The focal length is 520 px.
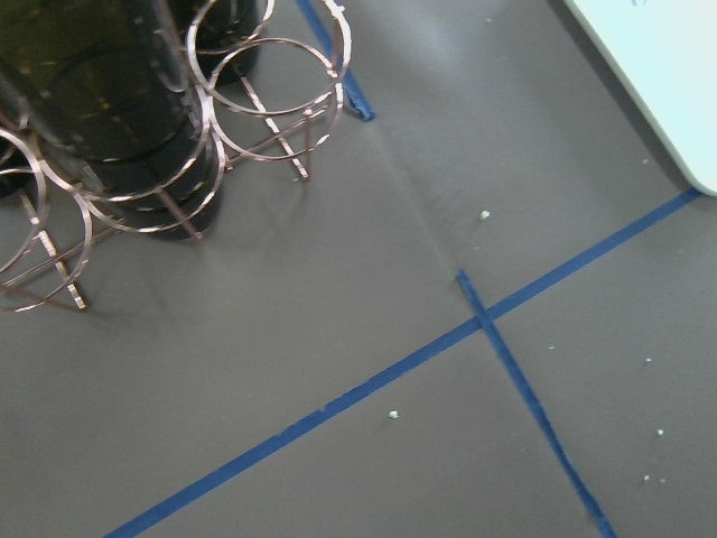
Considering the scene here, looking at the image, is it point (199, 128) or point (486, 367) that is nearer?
point (199, 128)

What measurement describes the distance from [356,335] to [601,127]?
0.265 metres

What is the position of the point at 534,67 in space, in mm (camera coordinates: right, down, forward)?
(146, -169, 432)

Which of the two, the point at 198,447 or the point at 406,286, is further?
the point at 406,286

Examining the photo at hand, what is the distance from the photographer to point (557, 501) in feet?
1.198

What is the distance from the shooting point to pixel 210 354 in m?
0.358

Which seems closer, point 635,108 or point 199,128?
point 199,128

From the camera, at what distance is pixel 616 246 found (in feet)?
1.340

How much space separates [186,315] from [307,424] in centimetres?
11.2

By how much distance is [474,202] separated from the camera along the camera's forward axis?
40.2 cm

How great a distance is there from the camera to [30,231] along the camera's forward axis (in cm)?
36.1

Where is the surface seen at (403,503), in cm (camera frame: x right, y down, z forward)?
(3.0, 15.7, 35.3)

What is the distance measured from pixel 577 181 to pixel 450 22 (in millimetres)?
167

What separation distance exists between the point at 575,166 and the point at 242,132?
263 millimetres

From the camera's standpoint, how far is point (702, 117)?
439 mm

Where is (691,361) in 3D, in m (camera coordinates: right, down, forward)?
(0.254, 0.068, 0.397)

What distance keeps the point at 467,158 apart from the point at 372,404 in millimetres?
201

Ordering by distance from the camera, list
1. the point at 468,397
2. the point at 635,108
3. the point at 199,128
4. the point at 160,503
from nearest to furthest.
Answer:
the point at 199,128, the point at 160,503, the point at 468,397, the point at 635,108

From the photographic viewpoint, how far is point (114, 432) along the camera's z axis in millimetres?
342

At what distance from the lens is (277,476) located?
347mm

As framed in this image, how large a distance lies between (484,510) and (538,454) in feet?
0.180

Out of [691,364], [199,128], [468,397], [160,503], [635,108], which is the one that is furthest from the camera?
[635,108]

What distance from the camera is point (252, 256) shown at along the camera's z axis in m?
0.375
